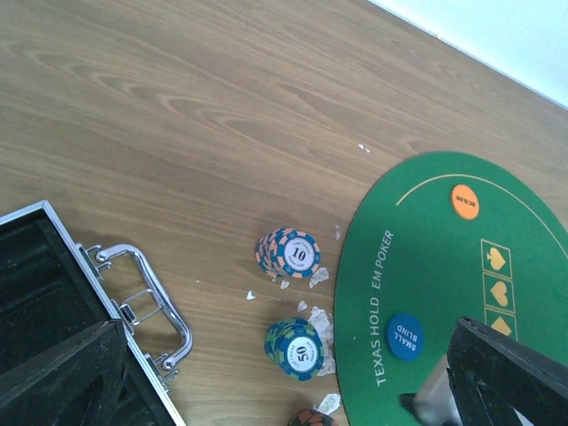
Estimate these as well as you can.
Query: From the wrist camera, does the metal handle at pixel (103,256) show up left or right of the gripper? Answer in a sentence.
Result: To center on the metal handle at pixel (103,256), the arm must translate left.
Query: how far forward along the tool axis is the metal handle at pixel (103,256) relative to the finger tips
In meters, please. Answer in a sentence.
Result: In the gripper's forward direction, the gap from the tips to the metal handle at pixel (103,256) measures 0.151 m.
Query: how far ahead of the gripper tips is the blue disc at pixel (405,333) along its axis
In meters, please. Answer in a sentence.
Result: Measured along the approach axis, the fingertips are short of the blue disc at pixel (405,333) by 0.207 m.
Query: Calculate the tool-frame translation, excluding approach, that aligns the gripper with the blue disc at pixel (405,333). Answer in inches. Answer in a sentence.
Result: The sideways and vertical offset from the gripper's axis to the blue disc at pixel (405,333) is 5.1 in right and 7.8 in down.
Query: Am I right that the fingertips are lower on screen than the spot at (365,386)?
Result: No.
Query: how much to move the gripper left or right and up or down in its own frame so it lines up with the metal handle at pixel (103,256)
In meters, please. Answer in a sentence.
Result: To line the gripper up with the metal handle at pixel (103,256) in its own frame, it should move 0.136 m left and 0.068 m down.
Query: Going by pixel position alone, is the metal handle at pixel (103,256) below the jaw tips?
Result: No.
